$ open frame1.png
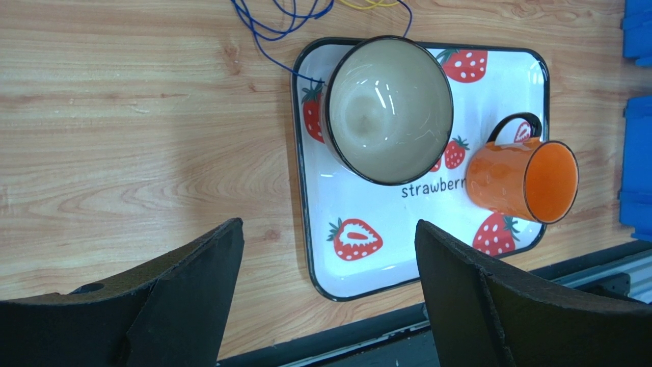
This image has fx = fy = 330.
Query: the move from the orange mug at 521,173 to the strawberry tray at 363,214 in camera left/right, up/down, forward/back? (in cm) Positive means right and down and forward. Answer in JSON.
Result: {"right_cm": -16.0, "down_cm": 4.4, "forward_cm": 2.6}
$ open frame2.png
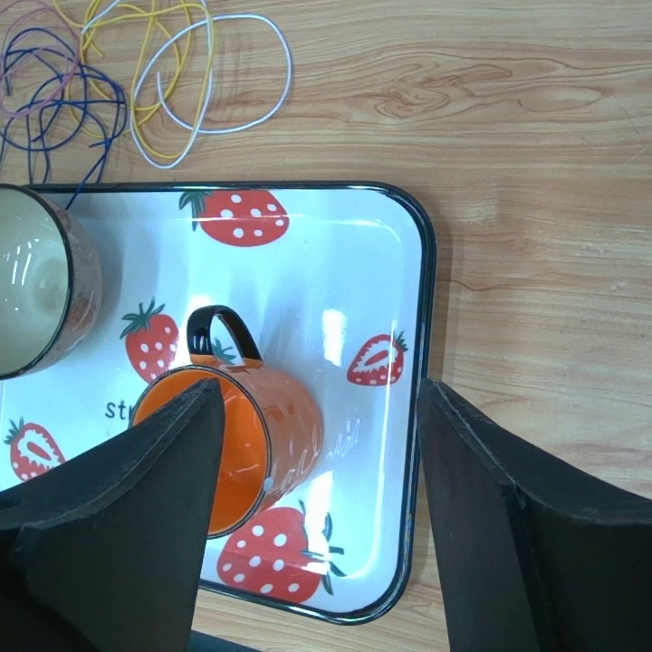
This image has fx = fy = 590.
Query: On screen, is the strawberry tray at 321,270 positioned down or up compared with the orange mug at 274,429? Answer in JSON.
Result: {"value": "up"}
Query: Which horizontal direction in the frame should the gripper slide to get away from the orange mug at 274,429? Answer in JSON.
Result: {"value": "right"}
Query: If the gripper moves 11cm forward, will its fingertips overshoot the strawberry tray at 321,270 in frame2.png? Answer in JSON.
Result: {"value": false}
